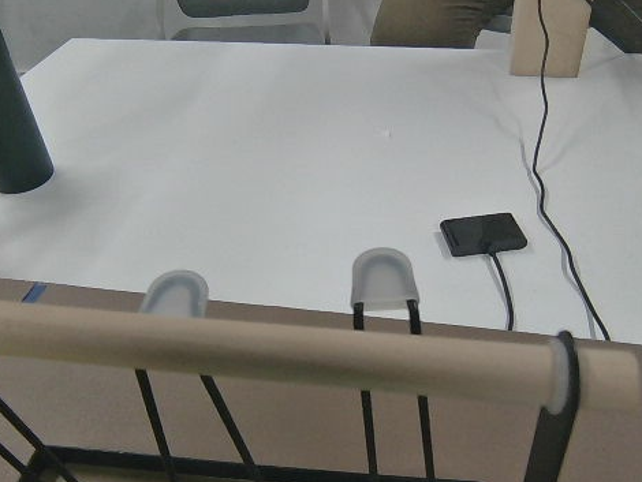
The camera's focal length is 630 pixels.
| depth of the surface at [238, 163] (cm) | 75.4 |
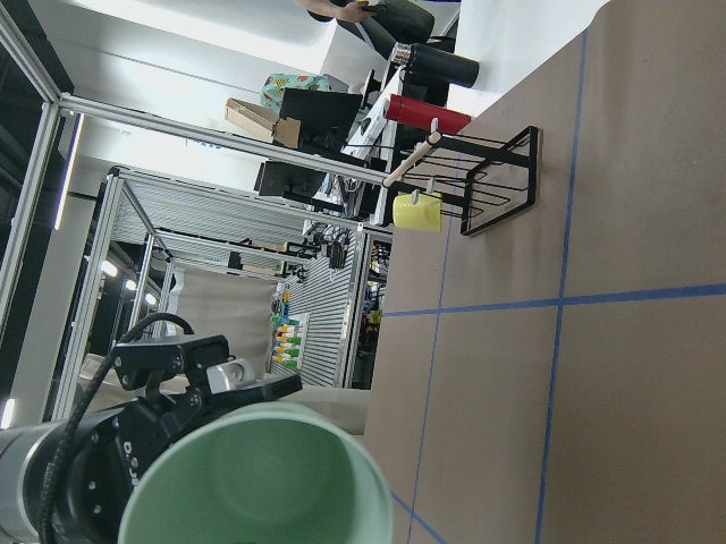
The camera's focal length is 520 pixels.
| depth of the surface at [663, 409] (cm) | 50.7 |
